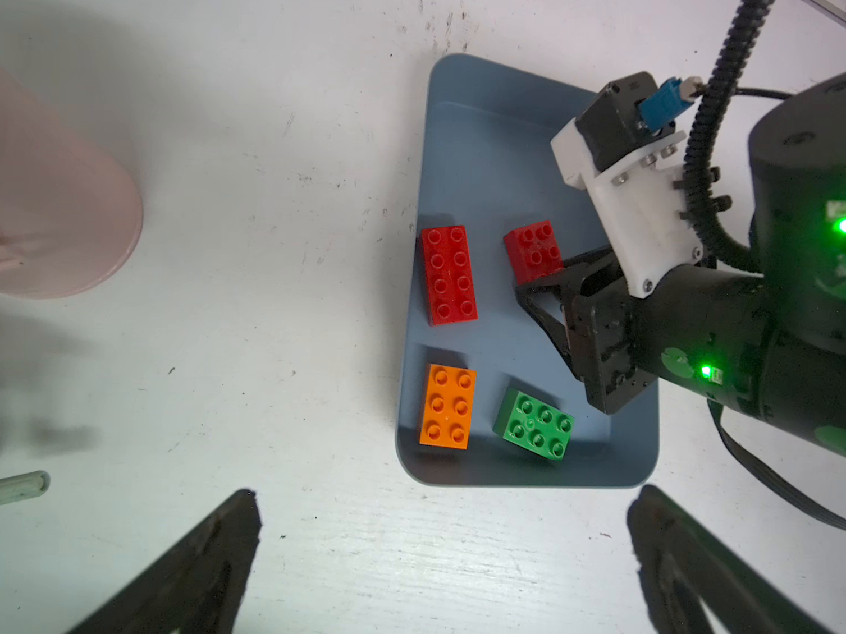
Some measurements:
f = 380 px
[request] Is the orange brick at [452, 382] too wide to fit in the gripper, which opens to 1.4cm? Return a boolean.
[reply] True
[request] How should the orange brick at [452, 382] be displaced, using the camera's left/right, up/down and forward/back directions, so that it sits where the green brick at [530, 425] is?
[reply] Right: 5.4cm, down: 2.9cm, forward: 1.0cm.
